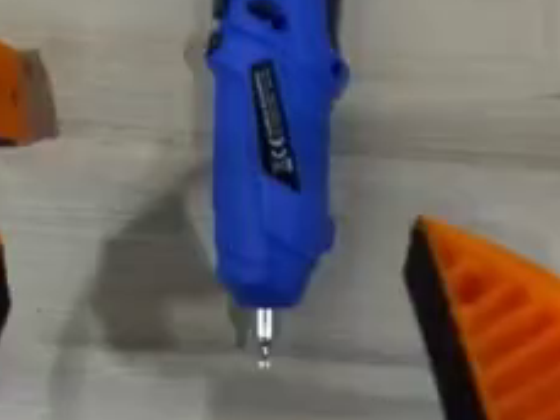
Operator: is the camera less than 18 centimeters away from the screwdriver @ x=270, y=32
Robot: No.
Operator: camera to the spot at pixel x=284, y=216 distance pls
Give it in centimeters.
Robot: It's 34.2 centimeters away.
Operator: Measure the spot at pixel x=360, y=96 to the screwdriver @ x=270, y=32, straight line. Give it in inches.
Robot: About 2.4 inches.
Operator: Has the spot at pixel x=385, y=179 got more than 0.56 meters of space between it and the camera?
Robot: No.
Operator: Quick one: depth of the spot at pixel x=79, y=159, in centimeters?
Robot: Somewhere near 38.0 centimeters.
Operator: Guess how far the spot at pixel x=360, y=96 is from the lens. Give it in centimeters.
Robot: 38.8 centimeters or so.
